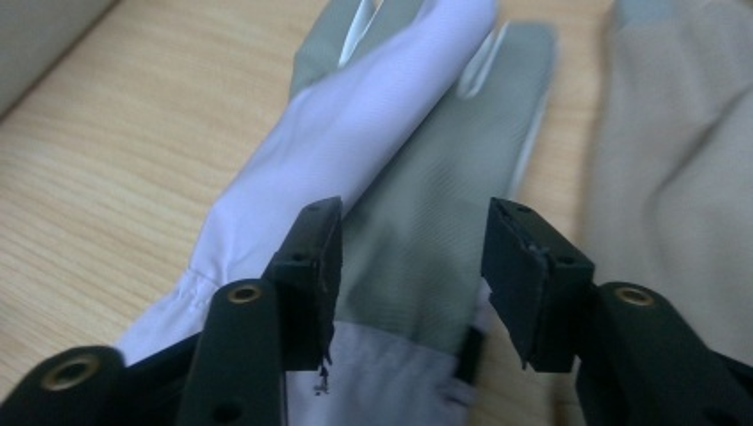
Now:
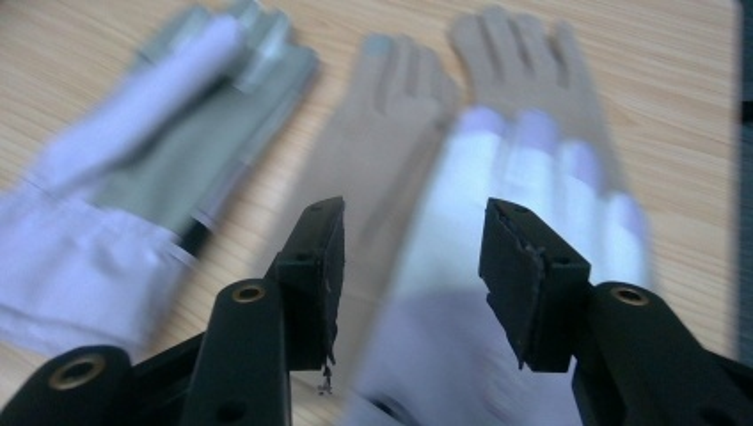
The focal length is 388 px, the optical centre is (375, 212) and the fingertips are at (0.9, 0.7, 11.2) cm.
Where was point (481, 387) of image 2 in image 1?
out of view
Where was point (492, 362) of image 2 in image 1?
out of view
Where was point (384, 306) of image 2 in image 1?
out of view
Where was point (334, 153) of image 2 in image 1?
[631, 181]
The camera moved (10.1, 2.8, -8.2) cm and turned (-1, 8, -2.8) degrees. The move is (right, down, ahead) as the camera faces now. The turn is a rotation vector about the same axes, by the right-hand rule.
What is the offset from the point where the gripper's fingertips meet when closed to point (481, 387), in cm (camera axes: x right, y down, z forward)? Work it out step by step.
Match in image 1: out of view, so can't triangulate
Estimated depth ≈ 14.8 cm
Right of the camera = (x − centre x) × depth / focal length = (481 − 375) × 14.8 / 388 = 4.0 cm
Down from the camera = (y − centre y) × depth / focal length = (387 − 212) × 14.8 / 388 = 6.7 cm
From the fingertips = (right, down, depth) − fingertips = (4.0, 6.7, 14.8) − (0.9, 0.7, 11.2) = (3.1, 6.0, 3.6) cm
Between the fingers? no
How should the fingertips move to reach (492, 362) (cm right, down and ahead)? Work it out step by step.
Match in image 1: out of view, so can't triangulate
Estimated depth ≈ 15.0 cm
Right of the camera = (x − centre x) × depth / focal length = (492 − 375) × 15.0 / 388 = 4.5 cm
Down from the camera = (y − centre y) × depth / focal length = (362 − 212) × 15.0 / 388 = 5.8 cm
From the fingertips = (right, down, depth) − fingertips = (4.5, 5.8, 15.0) − (0.9, 0.7, 11.2) = (3.6, 5.1, 3.8) cm
Between the fingers? no
